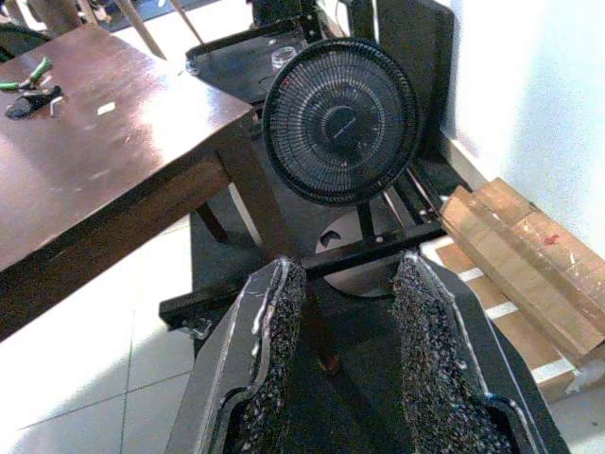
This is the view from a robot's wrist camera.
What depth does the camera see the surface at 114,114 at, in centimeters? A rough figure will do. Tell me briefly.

Roughly 52 cm from the viewpoint.

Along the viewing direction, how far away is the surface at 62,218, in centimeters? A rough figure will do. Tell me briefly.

I'd say 38 cm.

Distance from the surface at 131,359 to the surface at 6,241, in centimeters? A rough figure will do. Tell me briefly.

Roughly 82 cm in a straight line.

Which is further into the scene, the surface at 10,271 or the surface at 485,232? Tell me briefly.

I think the surface at 485,232.

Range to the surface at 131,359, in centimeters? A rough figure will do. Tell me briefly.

The surface at 131,359 sits about 108 cm away.

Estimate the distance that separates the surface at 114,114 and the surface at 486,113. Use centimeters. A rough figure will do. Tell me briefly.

~89 cm

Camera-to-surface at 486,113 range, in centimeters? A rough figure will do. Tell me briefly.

102 cm from the camera.

